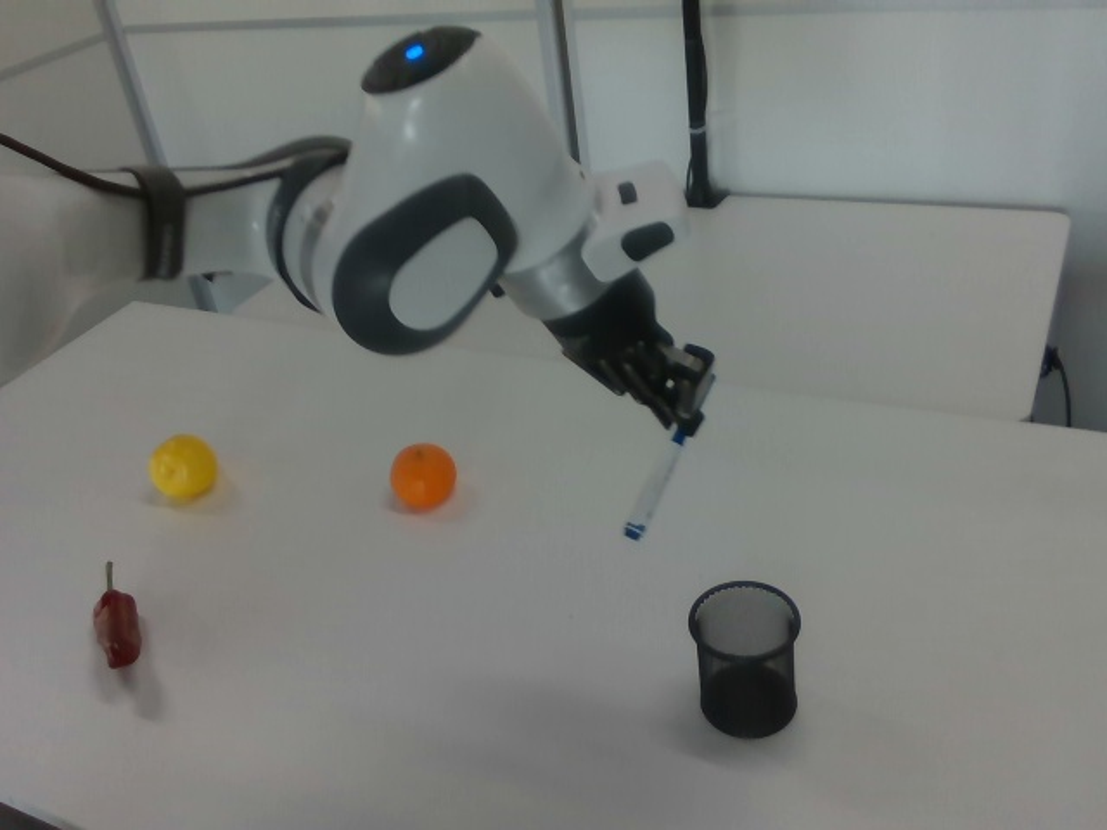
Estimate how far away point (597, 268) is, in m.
0.64
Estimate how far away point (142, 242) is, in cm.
59.7
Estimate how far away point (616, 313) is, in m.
0.68
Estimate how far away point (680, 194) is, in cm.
64.5
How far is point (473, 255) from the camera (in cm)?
58.0
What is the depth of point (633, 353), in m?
0.72
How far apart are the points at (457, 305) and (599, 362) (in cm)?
18.4
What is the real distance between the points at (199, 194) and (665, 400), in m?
0.34
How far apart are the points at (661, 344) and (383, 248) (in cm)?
23.1
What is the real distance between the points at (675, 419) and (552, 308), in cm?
17.1
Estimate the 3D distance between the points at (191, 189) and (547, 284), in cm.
21.5
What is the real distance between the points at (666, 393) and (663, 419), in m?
0.05
